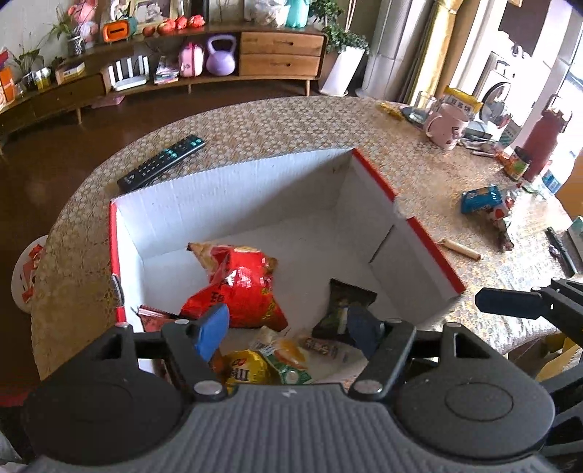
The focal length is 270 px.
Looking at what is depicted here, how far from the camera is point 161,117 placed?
1375 millimetres

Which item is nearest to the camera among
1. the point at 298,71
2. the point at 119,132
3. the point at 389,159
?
the point at 389,159

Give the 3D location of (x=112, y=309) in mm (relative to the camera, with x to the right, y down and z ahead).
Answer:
(-209, 79, 269)

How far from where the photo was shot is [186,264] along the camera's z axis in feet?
1.033

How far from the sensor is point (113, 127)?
130.0cm

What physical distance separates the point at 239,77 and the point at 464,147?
54.12 inches

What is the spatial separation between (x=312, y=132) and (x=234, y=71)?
131.3 cm

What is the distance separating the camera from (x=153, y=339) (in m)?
0.090

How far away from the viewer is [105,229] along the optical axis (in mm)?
332

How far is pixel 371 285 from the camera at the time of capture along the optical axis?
329 mm

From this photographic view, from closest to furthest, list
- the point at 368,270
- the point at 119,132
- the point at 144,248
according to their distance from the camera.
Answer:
1. the point at 144,248
2. the point at 368,270
3. the point at 119,132

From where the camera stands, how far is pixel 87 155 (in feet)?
3.780

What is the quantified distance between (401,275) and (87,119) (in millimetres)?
2030

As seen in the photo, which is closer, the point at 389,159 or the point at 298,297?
the point at 298,297

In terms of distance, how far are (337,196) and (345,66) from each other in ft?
5.309

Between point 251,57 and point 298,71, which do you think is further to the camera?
point 298,71

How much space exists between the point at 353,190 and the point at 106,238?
1.126ft

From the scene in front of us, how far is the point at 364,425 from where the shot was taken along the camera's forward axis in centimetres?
4.5

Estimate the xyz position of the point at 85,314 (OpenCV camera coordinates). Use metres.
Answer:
(-0.247, 0.088, 0.257)

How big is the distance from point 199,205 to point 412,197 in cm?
35.6

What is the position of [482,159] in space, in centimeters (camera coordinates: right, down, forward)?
(54.5, -23.4, 59.9)

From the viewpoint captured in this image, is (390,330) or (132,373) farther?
(390,330)

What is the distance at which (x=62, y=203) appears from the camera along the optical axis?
3.154 ft
